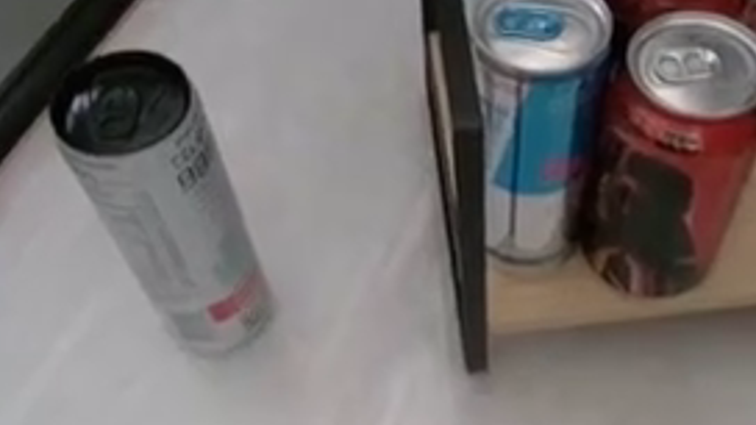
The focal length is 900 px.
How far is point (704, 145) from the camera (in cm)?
32.8
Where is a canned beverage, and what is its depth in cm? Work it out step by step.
Location: (126, 112)
Edges: (107, 225), (229, 178)
Span in pixels = sqrt((229 - 107)**2 + (225 - 178)**2) = 131 px
True span ~ 5.2 cm
Distance from the camera = focal length * true span / span in pixels = 900 * 5.2 / 131 = 35.7 cm
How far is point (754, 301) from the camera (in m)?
0.429
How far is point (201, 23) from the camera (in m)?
0.585
